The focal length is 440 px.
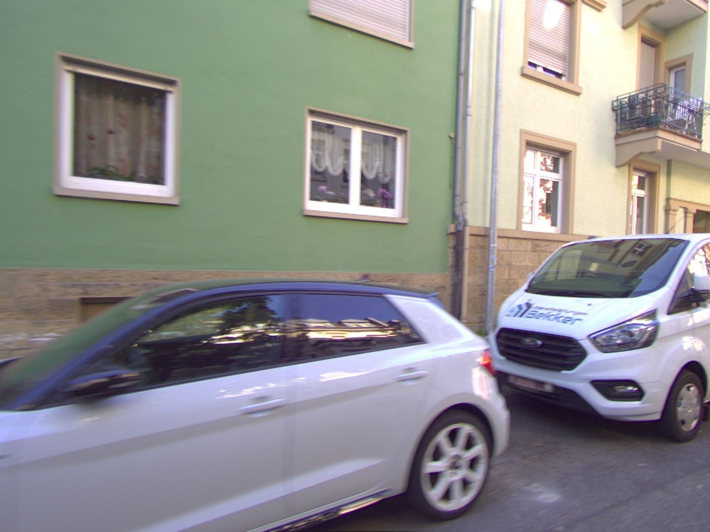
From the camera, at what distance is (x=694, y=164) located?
1247 centimetres

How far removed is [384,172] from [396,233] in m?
1.15

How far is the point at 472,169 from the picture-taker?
27.9 ft

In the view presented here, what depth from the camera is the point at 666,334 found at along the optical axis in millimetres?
3806

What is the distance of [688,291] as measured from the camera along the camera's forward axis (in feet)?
13.0

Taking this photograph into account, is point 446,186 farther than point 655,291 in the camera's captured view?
Yes

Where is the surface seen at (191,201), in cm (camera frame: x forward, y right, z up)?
(614, -224, 86)

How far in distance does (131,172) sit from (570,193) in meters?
8.89

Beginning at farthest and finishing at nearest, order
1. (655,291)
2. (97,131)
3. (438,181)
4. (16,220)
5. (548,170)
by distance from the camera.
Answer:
(548,170)
(438,181)
(97,131)
(16,220)
(655,291)

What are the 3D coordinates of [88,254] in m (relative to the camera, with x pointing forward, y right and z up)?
(5.59, -3.30, 0.14)

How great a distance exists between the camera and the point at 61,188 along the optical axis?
5421mm

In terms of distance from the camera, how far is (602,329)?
3.94m

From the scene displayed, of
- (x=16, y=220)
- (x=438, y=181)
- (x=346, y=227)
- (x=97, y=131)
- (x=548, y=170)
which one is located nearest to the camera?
(x=16, y=220)

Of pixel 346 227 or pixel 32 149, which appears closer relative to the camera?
pixel 32 149

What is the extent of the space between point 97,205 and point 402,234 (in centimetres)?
460

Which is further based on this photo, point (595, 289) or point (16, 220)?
point (16, 220)

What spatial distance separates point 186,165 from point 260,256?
1.57 metres

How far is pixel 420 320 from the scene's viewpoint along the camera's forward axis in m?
2.74

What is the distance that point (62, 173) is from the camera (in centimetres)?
558

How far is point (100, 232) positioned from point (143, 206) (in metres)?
0.59

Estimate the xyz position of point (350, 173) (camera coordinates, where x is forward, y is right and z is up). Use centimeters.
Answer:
(744, -7, 151)

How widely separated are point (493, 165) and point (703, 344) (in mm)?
5139

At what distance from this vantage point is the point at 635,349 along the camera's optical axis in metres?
3.70
